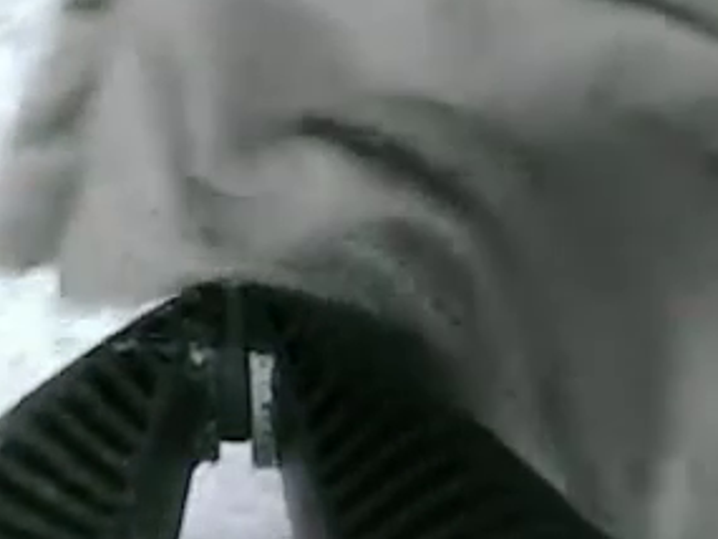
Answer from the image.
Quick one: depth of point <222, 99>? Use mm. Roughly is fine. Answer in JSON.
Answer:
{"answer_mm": 116}
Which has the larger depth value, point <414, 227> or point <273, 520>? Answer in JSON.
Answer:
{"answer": "point <273, 520>"}
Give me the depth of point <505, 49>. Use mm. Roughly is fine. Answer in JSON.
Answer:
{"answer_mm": 108}
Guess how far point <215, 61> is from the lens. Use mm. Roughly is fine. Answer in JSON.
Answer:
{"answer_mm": 113}
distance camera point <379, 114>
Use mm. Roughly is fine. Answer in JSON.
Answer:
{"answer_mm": 116}
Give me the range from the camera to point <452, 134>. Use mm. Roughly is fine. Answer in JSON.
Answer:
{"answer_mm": 117}
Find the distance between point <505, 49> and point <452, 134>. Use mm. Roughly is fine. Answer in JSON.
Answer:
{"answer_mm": 12}
